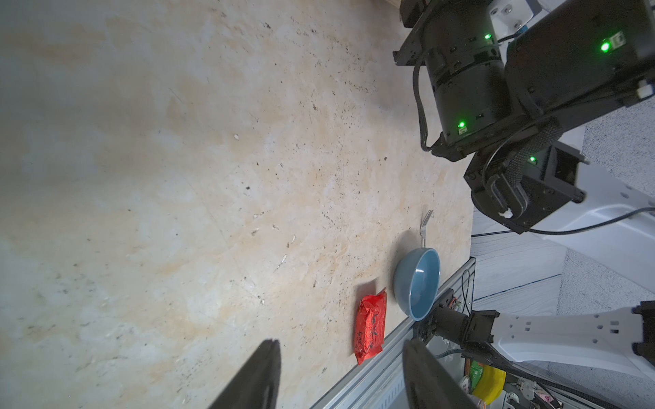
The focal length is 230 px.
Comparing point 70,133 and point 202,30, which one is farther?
point 202,30

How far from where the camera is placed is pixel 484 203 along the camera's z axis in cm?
20.7

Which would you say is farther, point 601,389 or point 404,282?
point 601,389

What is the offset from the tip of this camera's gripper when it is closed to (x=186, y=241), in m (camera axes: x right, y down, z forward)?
(-0.111, -0.033, 0.076)

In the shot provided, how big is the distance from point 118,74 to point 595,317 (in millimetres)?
549

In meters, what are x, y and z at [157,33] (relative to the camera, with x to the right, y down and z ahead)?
(-0.114, -0.110, 0.146)

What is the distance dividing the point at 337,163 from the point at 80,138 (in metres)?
0.205

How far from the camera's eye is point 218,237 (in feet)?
0.614

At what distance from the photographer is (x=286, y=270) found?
23.7 cm

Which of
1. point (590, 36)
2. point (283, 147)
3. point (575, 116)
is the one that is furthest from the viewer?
point (283, 147)

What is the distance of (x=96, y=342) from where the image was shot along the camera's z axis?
0.143 meters

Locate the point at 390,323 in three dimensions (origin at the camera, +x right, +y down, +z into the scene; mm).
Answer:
(97, 175, 402)

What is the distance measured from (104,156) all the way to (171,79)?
62mm

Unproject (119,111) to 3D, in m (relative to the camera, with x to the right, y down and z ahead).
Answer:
(-0.131, -0.060, 0.139)

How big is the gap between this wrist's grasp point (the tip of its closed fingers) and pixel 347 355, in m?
0.266

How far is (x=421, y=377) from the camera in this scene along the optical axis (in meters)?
0.067

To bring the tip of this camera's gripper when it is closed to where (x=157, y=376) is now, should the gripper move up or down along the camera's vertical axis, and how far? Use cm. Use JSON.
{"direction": "down", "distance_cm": 6.0}

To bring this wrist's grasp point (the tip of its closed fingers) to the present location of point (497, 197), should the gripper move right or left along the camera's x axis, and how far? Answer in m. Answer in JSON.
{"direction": "right", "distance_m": 0.138}

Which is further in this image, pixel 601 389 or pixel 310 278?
pixel 601 389

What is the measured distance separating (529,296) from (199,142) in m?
0.851

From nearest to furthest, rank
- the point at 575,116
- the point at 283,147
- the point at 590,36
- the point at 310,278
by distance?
the point at 590,36 → the point at 575,116 → the point at 283,147 → the point at 310,278

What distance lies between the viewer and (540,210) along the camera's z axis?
0.197 m

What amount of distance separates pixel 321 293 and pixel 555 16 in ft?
0.929

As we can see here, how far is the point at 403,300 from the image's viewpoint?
36.3 centimetres

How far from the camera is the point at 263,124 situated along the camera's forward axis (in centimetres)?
20.2

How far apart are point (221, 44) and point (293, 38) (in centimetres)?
7.0

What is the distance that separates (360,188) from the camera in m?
0.304
